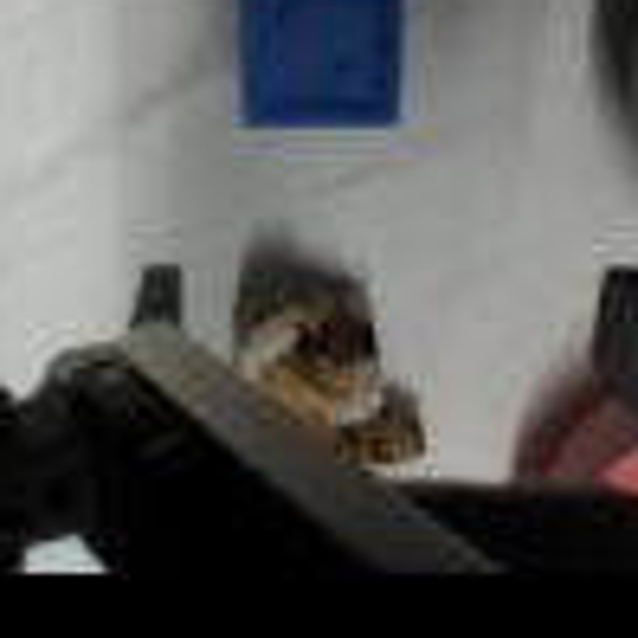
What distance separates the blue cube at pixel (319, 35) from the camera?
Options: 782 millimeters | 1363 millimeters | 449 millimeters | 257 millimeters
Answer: 257 millimeters
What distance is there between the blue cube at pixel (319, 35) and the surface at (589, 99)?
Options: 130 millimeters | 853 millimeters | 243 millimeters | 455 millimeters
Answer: 130 millimeters
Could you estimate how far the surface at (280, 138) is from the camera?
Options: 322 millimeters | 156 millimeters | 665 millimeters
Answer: 322 millimeters
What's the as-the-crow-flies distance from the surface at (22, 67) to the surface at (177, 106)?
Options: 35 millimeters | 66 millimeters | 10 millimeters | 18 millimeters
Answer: 66 millimeters
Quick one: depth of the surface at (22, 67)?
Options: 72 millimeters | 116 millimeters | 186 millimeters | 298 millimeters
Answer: 298 millimeters
